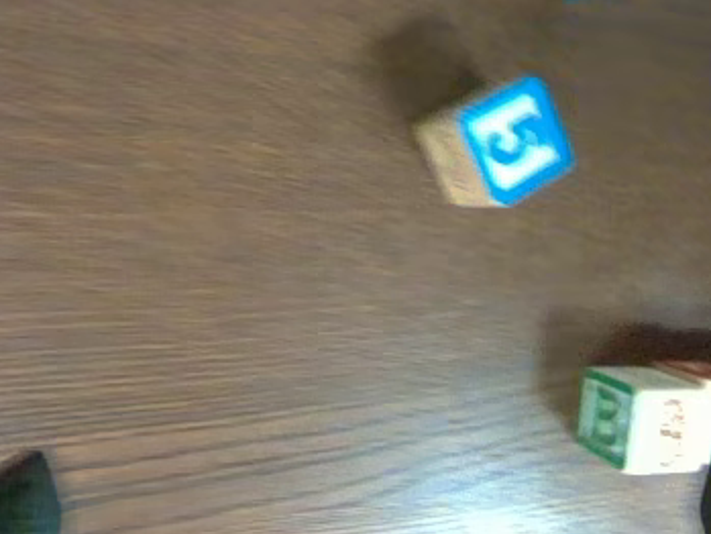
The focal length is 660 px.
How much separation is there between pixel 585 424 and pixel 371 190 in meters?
0.120

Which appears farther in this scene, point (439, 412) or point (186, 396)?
point (439, 412)

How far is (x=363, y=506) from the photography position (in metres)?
0.225

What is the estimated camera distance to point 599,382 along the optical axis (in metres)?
0.239

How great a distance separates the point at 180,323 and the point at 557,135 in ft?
0.418

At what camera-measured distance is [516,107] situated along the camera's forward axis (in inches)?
7.62

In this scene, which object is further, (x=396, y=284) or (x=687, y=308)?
(x=687, y=308)

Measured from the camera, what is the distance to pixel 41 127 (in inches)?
7.30

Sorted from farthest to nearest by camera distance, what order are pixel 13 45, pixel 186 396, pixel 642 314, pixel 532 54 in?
pixel 642 314 → pixel 532 54 → pixel 186 396 → pixel 13 45

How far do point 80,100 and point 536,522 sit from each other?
212 millimetres

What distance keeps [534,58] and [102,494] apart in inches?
7.83

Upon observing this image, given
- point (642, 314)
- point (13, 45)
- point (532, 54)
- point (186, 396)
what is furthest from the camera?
point (642, 314)

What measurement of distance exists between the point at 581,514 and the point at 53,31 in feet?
0.799

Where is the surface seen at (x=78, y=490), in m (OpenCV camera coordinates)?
(-0.081, 0.065, 0.197)

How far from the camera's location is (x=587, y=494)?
0.828ft

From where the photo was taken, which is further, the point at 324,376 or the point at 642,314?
the point at 642,314

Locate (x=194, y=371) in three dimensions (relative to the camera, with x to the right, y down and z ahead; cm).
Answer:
(-4.9, 3.2, 20.4)

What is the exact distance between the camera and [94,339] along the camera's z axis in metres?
0.195

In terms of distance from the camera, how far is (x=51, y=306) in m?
0.191

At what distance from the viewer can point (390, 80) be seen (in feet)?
0.701

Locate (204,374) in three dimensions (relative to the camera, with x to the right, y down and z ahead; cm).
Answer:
(-4.6, 3.3, 20.5)

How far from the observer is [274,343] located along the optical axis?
0.211 meters

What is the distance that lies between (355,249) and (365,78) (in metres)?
0.055
